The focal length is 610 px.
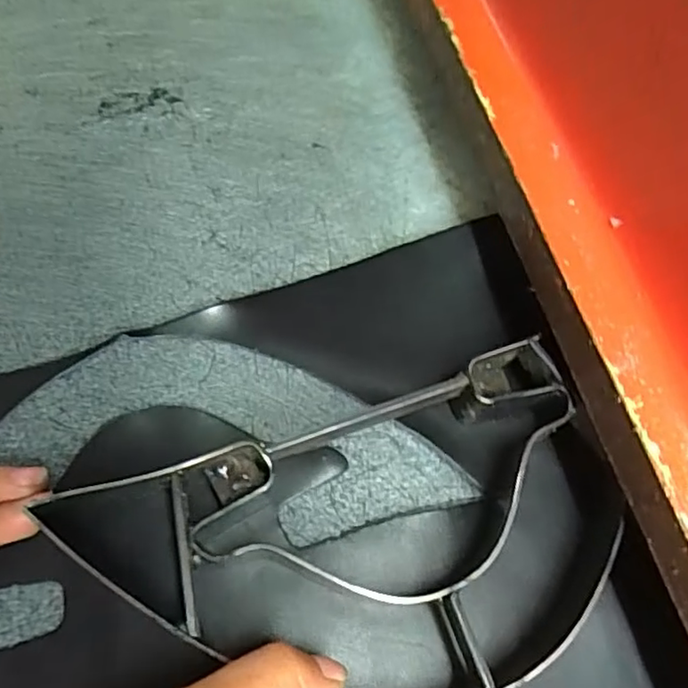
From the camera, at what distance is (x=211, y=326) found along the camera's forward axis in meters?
0.294

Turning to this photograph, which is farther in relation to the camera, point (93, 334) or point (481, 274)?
point (481, 274)

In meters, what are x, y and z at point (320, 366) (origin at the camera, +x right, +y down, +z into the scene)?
(-0.011, 0.011, 0.294)

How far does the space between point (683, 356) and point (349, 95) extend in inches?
9.50

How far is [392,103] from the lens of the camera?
1.233 feet

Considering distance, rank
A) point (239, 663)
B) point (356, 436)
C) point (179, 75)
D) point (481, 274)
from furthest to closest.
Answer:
point (179, 75) → point (481, 274) → point (356, 436) → point (239, 663)

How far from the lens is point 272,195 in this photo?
33.4 centimetres

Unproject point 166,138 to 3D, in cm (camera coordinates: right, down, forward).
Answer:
(-9.9, -11.5, 33.9)

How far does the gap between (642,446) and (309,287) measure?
167mm

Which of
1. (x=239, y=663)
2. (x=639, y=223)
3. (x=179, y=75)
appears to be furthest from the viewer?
(x=179, y=75)

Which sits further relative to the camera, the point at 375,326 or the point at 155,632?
the point at 375,326

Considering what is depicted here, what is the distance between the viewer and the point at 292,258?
0.319 m

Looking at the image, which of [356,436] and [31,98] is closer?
[356,436]

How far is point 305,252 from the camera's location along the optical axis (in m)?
0.322

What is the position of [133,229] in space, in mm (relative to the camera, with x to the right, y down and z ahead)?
(-110, -60, 314)

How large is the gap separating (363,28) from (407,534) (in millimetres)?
320

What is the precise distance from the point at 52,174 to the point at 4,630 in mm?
225

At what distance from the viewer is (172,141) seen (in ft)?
1.111

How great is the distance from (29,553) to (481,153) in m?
0.272

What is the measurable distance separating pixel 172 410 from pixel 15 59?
9.28 inches

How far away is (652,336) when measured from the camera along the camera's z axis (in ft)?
0.791

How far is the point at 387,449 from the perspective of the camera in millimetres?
280

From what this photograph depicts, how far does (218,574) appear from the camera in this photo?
0.818ft
